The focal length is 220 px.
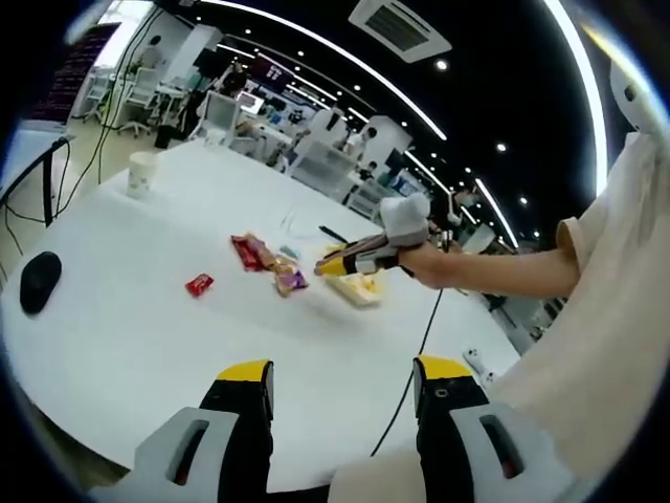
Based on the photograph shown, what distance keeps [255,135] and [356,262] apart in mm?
2398

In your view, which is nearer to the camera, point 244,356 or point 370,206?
point 244,356

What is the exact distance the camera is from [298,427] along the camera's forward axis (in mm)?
211

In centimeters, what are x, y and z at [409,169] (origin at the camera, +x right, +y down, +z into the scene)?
(180.4, -223.0, 522.2)

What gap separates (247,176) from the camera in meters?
0.760

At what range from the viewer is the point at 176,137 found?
224.2 centimetres

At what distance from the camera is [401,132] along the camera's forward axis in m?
4.972

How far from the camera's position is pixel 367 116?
5.158 metres

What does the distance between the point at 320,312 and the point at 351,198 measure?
2.879 m

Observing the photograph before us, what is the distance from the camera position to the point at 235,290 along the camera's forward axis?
33.2 centimetres

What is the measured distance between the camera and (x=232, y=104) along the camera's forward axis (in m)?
1.391

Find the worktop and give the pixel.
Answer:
(125, 325)

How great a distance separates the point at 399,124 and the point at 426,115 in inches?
64.32

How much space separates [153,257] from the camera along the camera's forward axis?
0.262 meters

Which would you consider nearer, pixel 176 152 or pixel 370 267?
pixel 370 267

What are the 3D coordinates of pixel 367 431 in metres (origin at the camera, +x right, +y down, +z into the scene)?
(0.042, 0.258, 0.251)

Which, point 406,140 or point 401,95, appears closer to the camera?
point 401,95

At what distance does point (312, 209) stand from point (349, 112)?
556.7cm
